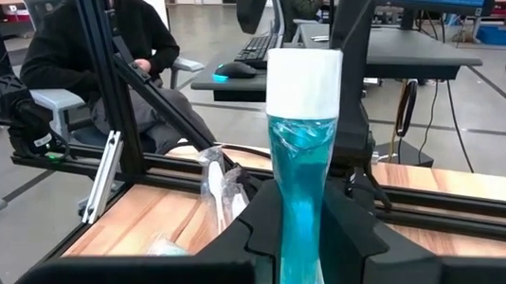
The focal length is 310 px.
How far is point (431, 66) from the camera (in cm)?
81.7
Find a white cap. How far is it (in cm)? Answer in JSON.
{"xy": [304, 81], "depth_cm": 8.5}
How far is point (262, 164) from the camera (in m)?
0.618
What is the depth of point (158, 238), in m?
0.450
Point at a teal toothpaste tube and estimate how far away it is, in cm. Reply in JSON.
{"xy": [299, 150], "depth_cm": 8.8}
